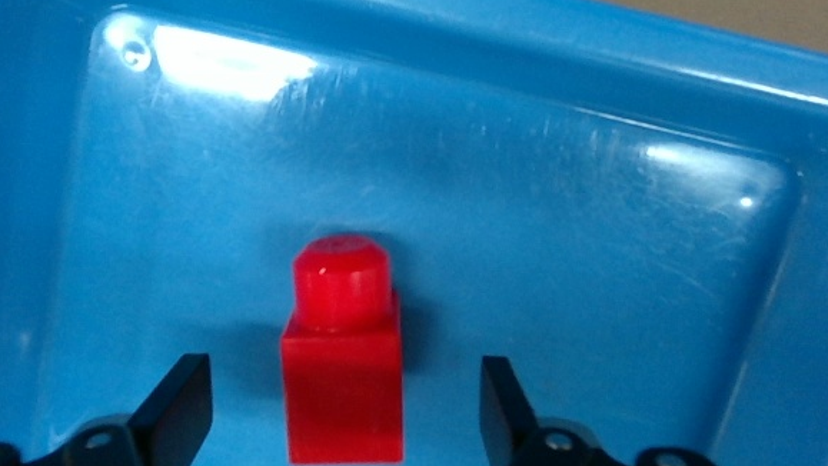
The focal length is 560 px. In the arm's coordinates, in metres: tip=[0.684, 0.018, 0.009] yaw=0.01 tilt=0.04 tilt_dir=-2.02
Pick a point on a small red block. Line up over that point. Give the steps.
Small red block: at (342, 339)
Spot straight below the gripper: (344, 397)
Offset right in the image ~ 0.002 m
Offset up in the image ~ 0.026 m
Image right, in the arm's axes = (cos(yaw), sin(yaw)) = (cos(0.01), sin(0.01)) = (1.000, 0.010)
Image up, in the arm's axes = (-sin(yaw), cos(yaw)) = (-0.010, 1.000)
Move = offset right * image right + offset up * image up = 0.002 * (1.000, 0.010) + 0.026 * (-0.010, 1.000) = (0.002, 0.026) m
Goal = tip + move = (0.684, 0.018) + (0.002, 0.026) = (0.686, 0.044) m
Length of the move = sqrt(0.002**2 + 0.026**2) = 0.026 m
Already lined up (within 0.02 m)? 0.026 >= 0.02, so no
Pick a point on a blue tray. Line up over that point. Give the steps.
Blue tray: at (588, 183)
Spot straight below the gripper: (344, 397)
Offset right in the image ~ 0.074 m
Offset up in the image ~ 0.061 m
Image right, in the arm's axes = (cos(yaw), sin(yaw)) = (cos(0.01), sin(0.01)) = (1.000, 0.010)
Image up, in the arm's axes = (-sin(yaw), cos(yaw)) = (-0.010, 1.000)
Move = offset right * image right + offset up * image up = 0.074 * (1.000, 0.010) + 0.061 * (-0.010, 1.000) = (0.073, 0.062) m
Goal = tip + move = (0.684, 0.018) + (0.073, 0.062) = (0.757, 0.080) m
Length of the move = sqrt(0.073**2 + 0.062**2) = 0.096 m
Already lined up (within 0.02 m)? 0.096 >= 0.02, so no
